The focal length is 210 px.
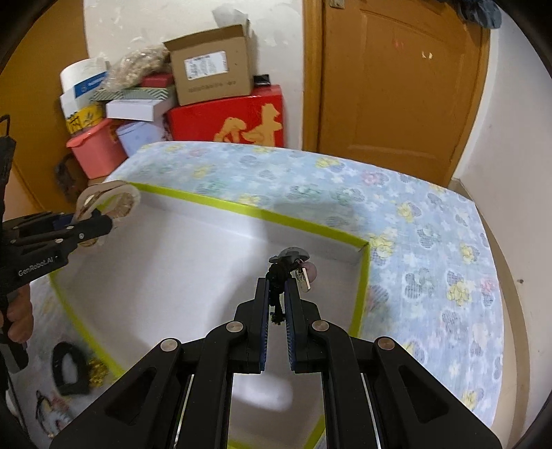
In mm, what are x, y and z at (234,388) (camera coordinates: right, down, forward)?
(-27, 101, 107)

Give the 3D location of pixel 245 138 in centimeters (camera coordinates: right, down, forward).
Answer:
(-10.5, -32.6, 69.1)

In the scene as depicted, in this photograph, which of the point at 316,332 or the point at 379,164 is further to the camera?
the point at 379,164

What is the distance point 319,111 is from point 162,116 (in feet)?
1.949

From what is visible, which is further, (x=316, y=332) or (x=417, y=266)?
(x=417, y=266)

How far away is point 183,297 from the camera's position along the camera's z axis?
14.9 cm

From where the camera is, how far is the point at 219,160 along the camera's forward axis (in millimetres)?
270

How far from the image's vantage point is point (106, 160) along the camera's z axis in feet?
1.891

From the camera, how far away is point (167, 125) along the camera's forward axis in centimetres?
61.1

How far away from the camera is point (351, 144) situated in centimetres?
82.9

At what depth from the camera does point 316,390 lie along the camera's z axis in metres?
0.105

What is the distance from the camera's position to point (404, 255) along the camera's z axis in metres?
0.166

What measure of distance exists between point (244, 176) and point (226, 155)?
0.062 metres

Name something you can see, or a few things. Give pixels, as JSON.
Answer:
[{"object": "black-corded hair tie", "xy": [279, 277]}]

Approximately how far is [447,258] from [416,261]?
4.3cm

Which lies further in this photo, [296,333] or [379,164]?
[379,164]

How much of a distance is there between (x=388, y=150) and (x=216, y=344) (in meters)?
1.036

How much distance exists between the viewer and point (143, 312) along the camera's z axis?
0.140 metres
